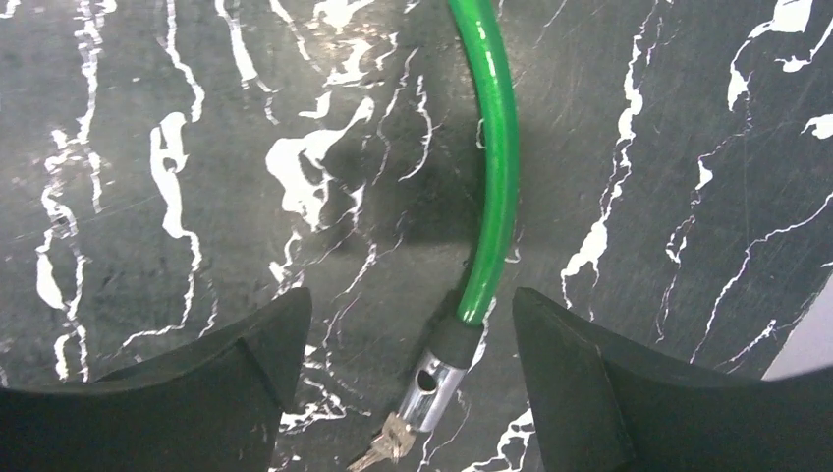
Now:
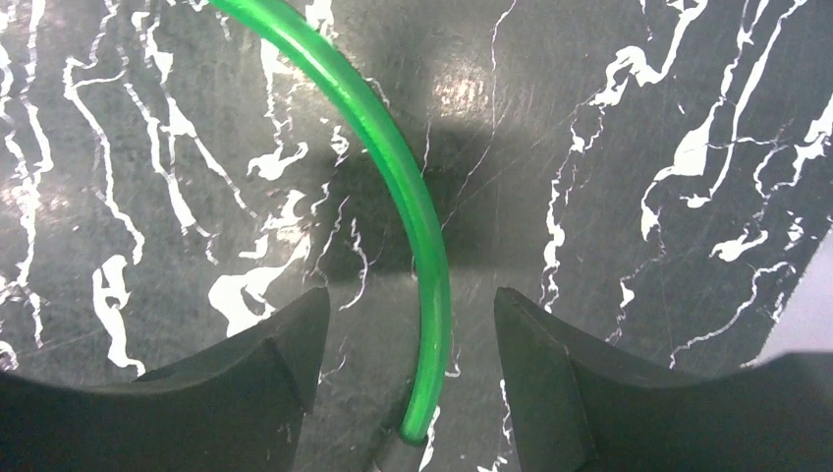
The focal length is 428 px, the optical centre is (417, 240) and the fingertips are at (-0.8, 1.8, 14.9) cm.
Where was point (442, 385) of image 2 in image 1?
[503, 268]
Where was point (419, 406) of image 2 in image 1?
[477, 288]
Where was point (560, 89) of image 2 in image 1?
out of view
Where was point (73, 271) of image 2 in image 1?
[131, 130]
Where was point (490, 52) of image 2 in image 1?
out of view
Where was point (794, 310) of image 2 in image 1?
out of view
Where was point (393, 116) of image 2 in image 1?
out of view
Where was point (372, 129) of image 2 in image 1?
out of view
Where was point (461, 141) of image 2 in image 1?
out of view
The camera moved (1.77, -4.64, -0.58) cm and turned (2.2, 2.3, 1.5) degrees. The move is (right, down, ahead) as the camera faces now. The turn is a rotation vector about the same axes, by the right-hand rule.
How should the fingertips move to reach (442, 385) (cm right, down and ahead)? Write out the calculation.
Match in image 1: (503, 268)
Lens distortion: small
Corrected for the turn = (503, 268) rotated by (-2.2, -2.3, -1.5) degrees = (486, 282)
Parallax in y = 282 − 385 = -103 px
Pixels from centre = 282 − 240 = 42 px
Depth = (focal length × move down − pixels from centre × move ahead) ÷ parallax = (428 × (-4.64) − 42 × (-0.58)) ÷ (-103) = (-1985.92 − (-24.36)) ÷ (-103) = -1961.56 ÷ (-103) = 19.0 cm
Right of the camera = (x − centre x) × depth ÷ focal length = (442 − 417) × 19.0 ÷ 428 = 1.1 cm
Down from the camera = (y − centre y) × depth ÷ focal length = (385 − 240) × 19.0 ÷ 428 = 6.4 cm
From the fingertips = (right, down, depth) − fingertips = (1.1, 6.4, 19.0) − (-0.8, 1.8, 14.9) = (1.9, 4.6, 4.1) cm
Between the fingers? no
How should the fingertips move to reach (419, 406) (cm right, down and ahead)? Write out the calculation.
Match in image 1: (477, 288)
Lens distortion: small
Corrected for the turn = (477, 288) rotated by (-2.2, -2.3, -1.5) degrees = (461, 303)
Parallax in y = 303 − 406 = -103 px
Pixels from centre = 303 − 240 = 63 px
Depth = (focal length × move down − pixels from centre × move ahead) ÷ parallax = (428 × (-4.64) − 63 × (-0.58)) ÷ (-103) = (-1985.92 − (-36.54)) ÷ (-103) = -1949.38 ÷ (-103) = 18.9 cm
Right of the camera = (x − centre x) × depth ÷ focal length = (419 − 417) × 18.9 ÷ 428 = 0.1 cm
Down from the camera = (y − centre y) × depth ÷ focal length = (406 − 240) × 18.9 ÷ 428 = 7.3 cm
From the fingertips = (right, down, depth) − fingertips = (0.1, 7.3, 18.9) − (-0.8, 1.8, 14.9) = (0.9, 5.5, 4.0) cm
Between the fingers? no
